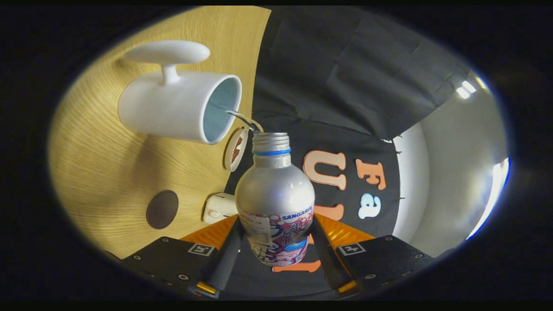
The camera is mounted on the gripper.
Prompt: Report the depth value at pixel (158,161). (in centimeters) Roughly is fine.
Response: From the viewpoint of this photo, pixel (158,161) is 19 centimeters away.

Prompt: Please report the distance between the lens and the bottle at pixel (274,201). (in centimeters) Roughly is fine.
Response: Relative to the camera, the bottle at pixel (274,201) sits at a depth of 10 centimeters.

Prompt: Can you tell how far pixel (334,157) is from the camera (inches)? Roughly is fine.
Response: In camera coordinates, pixel (334,157) has a depth of 37 inches.

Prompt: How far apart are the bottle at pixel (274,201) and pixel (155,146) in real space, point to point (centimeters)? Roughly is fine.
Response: The real-world distance between the bottle at pixel (274,201) and pixel (155,146) is approximately 19 centimeters.

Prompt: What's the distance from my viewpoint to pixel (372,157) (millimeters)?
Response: The distance between the lens and pixel (372,157) is 975 millimeters.

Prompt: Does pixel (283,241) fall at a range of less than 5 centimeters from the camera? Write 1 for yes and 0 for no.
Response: 0

